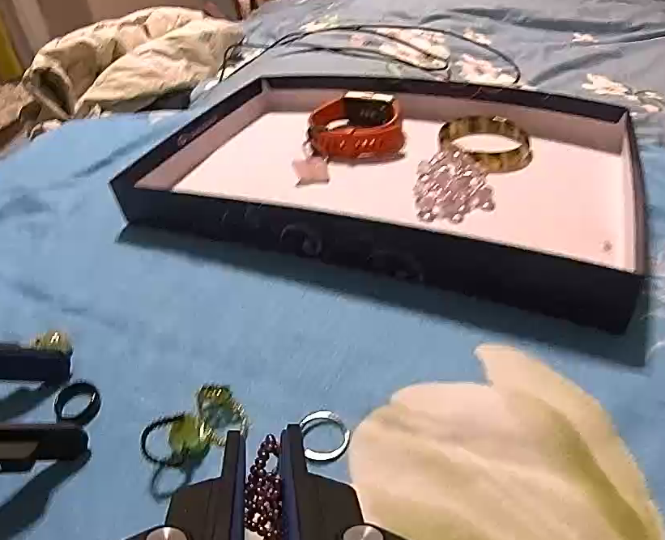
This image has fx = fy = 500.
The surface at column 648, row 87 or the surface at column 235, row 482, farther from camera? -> The surface at column 648, row 87.
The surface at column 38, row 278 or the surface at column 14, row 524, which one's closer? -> The surface at column 14, row 524.
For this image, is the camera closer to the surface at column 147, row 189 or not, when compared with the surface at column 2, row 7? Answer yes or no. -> Yes.
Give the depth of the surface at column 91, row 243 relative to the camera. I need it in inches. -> 11.7 in.
